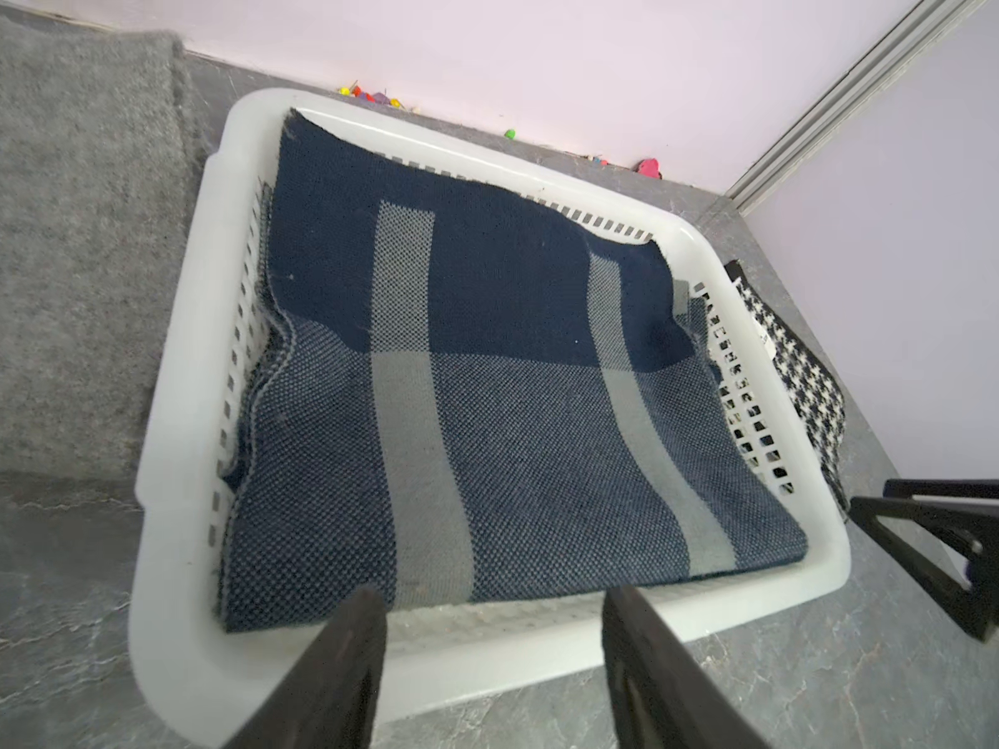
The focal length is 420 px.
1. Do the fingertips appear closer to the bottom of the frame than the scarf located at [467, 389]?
Yes.
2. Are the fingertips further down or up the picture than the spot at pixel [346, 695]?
The fingertips are further up in the picture.
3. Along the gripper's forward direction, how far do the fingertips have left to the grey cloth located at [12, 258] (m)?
It's 0.133 metres.
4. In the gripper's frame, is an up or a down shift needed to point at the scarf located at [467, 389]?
It's down.
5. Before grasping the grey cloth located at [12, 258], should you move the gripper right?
no
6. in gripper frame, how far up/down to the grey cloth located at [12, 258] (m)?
Go 0.043 metres up.
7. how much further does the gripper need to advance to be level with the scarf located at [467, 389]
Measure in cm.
I'd say 13.7 centimetres.
